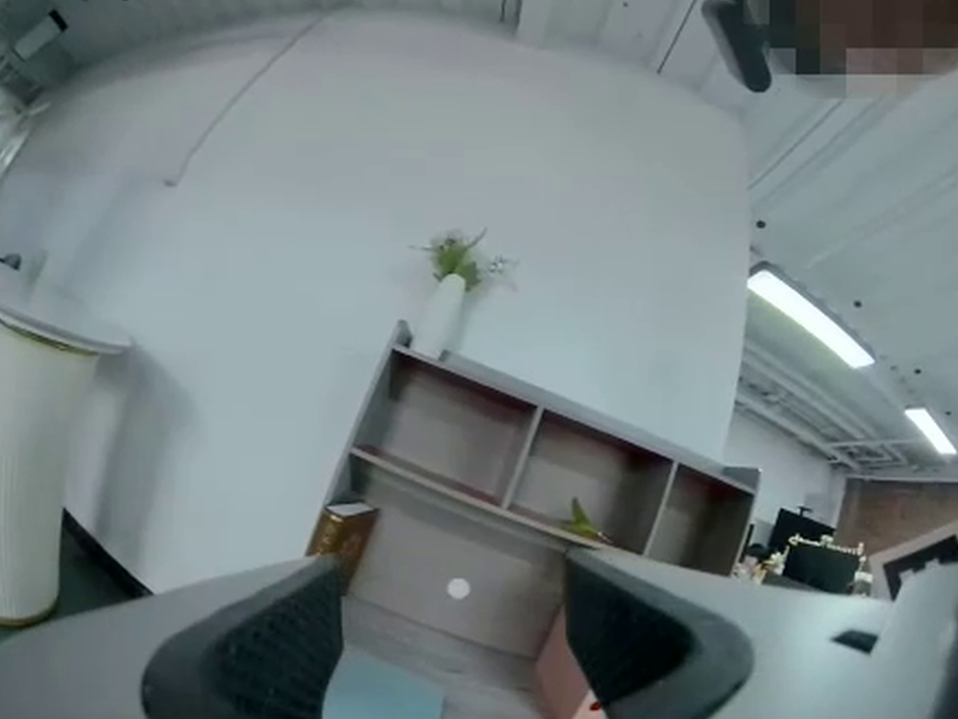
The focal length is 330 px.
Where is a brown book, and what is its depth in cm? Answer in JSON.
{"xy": [345, 525], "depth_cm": 56.2}
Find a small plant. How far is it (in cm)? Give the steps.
Pixel: (457, 255)
Edge pixels: (459, 231), (479, 285)
Apparent size = sqrt((479 - 459)**2 + (285 - 231)**2) = 58 px
Real size ~ 12.9 cm
Distance = focal length * real size / apparent size = 330 * 12.9 / 58 = 73.4 cm
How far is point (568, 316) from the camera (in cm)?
77.9
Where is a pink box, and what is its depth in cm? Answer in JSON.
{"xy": [564, 687], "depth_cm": 47.2}
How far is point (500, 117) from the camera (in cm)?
88.5
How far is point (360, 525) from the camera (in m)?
0.62
